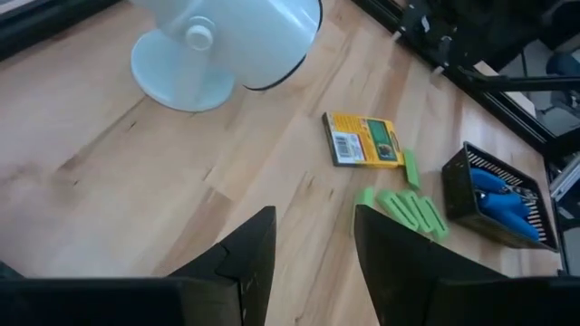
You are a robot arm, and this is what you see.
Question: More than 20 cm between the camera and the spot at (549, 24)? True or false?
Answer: true

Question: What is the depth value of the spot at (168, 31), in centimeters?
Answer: ~21.6 cm

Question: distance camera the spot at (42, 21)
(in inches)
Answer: ~10.0 in

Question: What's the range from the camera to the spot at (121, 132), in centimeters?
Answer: ~25.8 cm

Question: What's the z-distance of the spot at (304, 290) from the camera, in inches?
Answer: ~10.6 in

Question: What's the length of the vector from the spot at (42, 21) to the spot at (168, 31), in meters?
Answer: ~0.135 m

